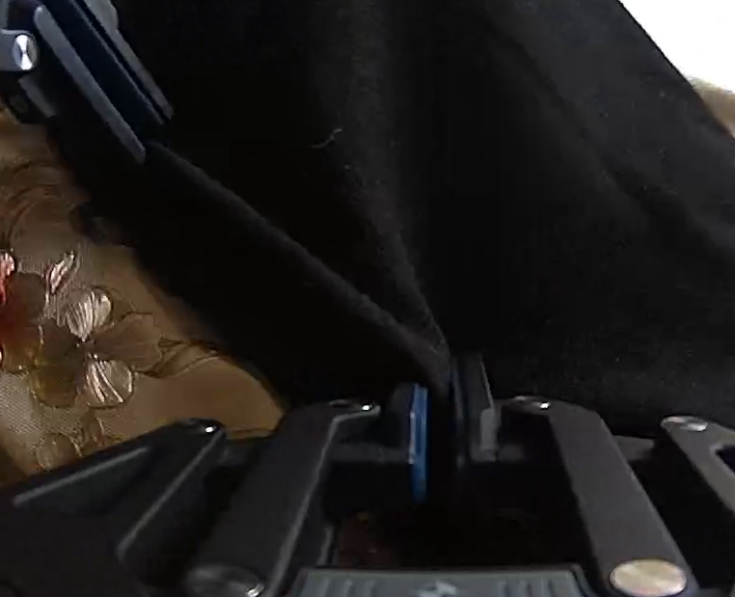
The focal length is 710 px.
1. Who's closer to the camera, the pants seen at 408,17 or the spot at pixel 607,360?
the spot at pixel 607,360
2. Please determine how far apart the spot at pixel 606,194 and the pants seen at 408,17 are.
0.069 metres
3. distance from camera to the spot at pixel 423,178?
0.165 metres
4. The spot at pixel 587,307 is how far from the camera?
0.158 metres
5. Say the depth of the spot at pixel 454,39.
0.178 metres
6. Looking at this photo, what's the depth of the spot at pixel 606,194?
0.167 metres
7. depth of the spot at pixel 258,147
0.159 metres
